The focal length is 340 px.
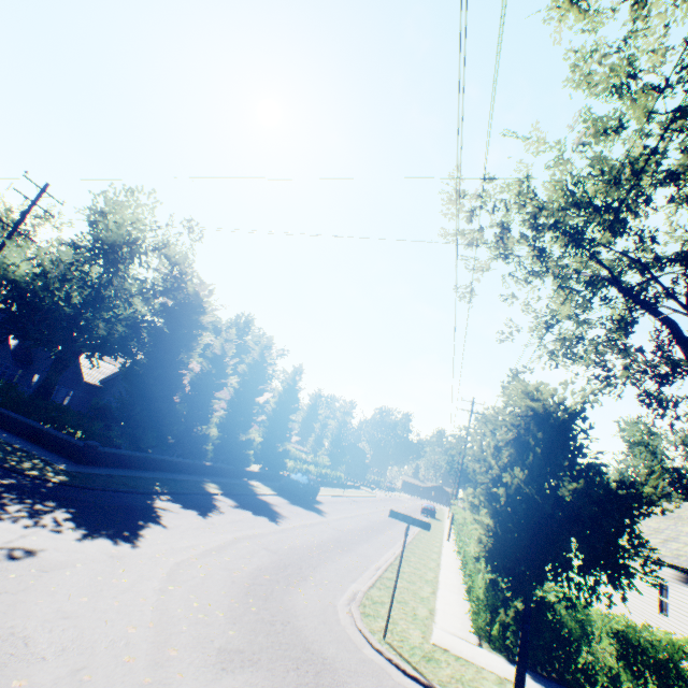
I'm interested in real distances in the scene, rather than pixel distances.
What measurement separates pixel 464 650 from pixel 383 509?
104 feet

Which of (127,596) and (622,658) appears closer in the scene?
(127,596)

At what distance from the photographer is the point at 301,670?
5.57 meters

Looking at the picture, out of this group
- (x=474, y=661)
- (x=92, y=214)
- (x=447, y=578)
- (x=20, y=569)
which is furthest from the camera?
(x=92, y=214)

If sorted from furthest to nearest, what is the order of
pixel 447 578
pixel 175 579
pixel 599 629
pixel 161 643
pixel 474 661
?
pixel 447 578, pixel 599 629, pixel 474 661, pixel 175 579, pixel 161 643

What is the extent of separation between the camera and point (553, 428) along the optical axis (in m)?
6.89

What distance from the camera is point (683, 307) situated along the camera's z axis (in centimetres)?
1188

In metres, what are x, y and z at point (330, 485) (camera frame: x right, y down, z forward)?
(-1.72, 18.12, 44.09)

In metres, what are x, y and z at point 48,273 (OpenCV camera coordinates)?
(-17.89, -4.27, 20.86)

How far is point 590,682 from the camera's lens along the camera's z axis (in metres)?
7.82

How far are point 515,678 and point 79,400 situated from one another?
32.7m

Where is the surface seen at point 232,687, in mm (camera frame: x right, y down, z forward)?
(-1527, 4715, 4723)

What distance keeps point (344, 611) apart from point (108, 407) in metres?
14.9

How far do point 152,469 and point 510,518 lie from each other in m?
17.1

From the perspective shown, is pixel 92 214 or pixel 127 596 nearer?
pixel 127 596

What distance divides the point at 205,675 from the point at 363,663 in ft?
9.96

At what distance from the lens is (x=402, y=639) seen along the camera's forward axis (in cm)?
763

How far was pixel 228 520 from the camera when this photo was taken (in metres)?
13.1

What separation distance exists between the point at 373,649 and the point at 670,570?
19056 mm

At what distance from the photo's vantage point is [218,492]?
17312mm

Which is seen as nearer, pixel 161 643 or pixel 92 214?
pixel 161 643

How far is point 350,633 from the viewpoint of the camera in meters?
7.30

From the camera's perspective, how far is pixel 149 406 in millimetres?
18297
